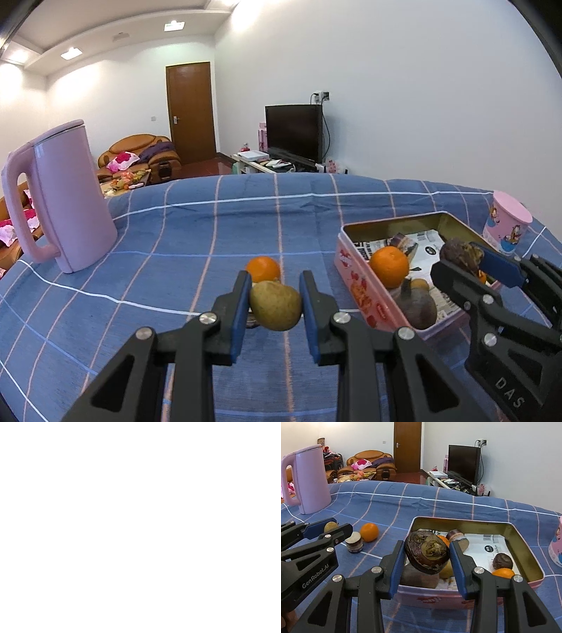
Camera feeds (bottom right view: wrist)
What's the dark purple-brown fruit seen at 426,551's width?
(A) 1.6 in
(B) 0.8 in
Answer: (A)
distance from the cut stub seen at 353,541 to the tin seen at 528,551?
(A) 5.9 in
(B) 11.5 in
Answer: (B)
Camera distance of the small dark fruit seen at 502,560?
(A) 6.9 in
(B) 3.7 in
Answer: (A)
